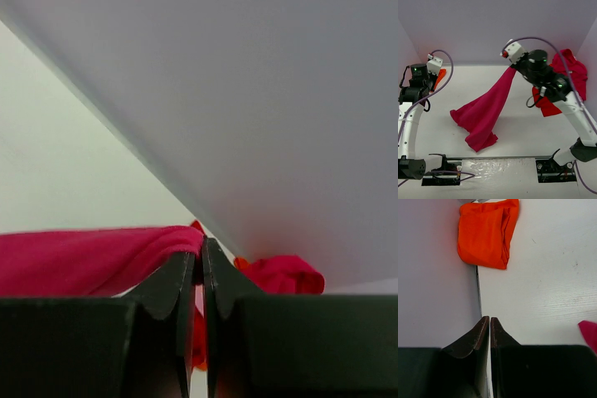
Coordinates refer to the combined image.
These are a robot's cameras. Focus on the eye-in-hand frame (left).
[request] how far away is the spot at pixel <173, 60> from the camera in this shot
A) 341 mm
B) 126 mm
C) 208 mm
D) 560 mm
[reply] D
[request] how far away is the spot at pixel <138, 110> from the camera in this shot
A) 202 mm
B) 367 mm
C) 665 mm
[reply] C
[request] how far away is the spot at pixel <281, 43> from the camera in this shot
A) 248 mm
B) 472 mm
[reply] B
